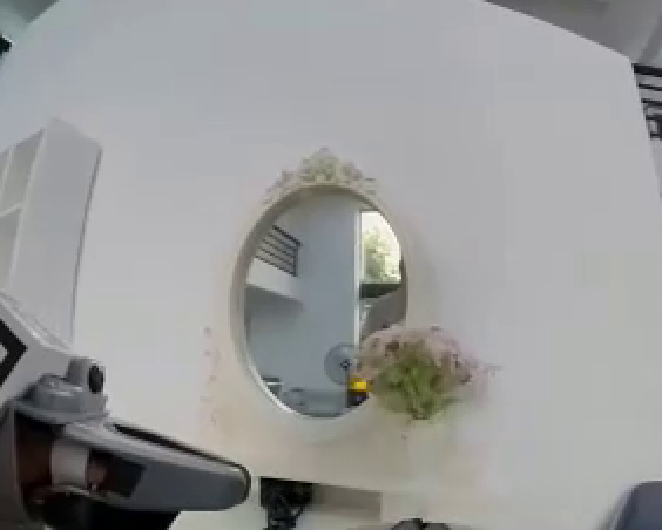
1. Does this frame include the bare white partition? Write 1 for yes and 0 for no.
1
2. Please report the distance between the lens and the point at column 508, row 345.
about 69.0 cm
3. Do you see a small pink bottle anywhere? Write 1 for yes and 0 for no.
0
